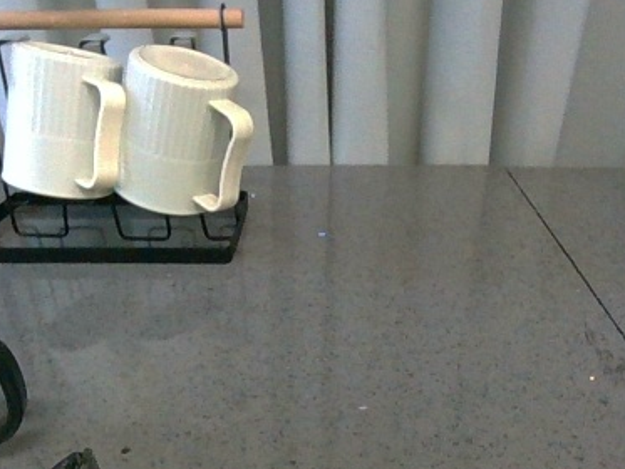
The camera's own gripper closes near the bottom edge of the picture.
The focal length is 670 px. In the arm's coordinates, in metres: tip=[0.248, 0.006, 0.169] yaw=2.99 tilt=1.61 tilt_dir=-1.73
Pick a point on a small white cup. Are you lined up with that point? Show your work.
Small white cup: at (66, 96)
Spot straight below the gripper: below the picture
Gap right in the picture ≈ -0.166 m
Gap up in the picture ≈ 0.392 m
Picture right, in the arm's axes = (cos(yaw), sin(yaw)) = (cos(2.99), sin(2.99)) = (-0.989, 0.151)
Picture up, in the arm's axes = (-sin(yaw), cos(yaw)) = (-0.151, -0.989)
Move = gap right × picture right + gap up × picture up = -0.166 × (-0.989, 0.151) + 0.392 × (-0.151, -0.989) = (0.105, -0.413) m
Goal = tip + move = (0.248, 0.006) + (0.105, -0.413) = (0.353, -0.407) m
Distance to move = √(0.105² + (-0.413)²) = 0.426 m
Lined up (within 0.02 m)? 0.426 ≥ 0.02, so no
